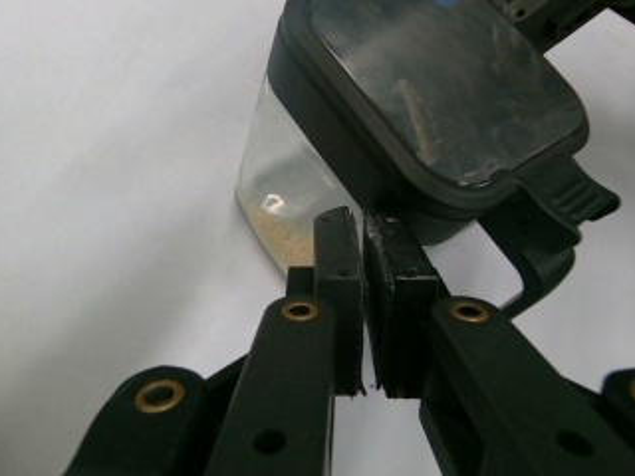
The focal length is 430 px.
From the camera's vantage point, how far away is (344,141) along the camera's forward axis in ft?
0.362

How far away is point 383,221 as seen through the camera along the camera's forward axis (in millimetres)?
95

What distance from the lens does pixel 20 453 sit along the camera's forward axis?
0.386 feet

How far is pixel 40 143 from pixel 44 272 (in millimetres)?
53

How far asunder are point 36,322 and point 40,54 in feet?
0.382

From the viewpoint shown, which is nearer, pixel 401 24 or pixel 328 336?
pixel 328 336

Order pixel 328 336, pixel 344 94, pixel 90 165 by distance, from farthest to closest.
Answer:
1. pixel 90 165
2. pixel 344 94
3. pixel 328 336

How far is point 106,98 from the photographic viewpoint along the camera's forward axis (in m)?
0.178

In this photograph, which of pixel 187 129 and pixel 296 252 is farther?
pixel 187 129

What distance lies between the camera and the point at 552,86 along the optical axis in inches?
4.64

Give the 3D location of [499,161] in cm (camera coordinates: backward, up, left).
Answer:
(-10.4, 1.9, -4.4)

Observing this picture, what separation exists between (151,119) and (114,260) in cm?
6.6

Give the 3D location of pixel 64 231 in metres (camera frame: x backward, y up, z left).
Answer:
(-0.148, 0.002, 0.089)

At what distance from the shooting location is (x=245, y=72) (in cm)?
20.8

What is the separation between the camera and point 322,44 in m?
0.108

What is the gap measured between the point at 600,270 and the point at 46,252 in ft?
0.821

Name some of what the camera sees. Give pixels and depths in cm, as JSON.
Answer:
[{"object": "container", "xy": [370, 139], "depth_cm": 10.4}]

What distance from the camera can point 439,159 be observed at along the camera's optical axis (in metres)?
0.101
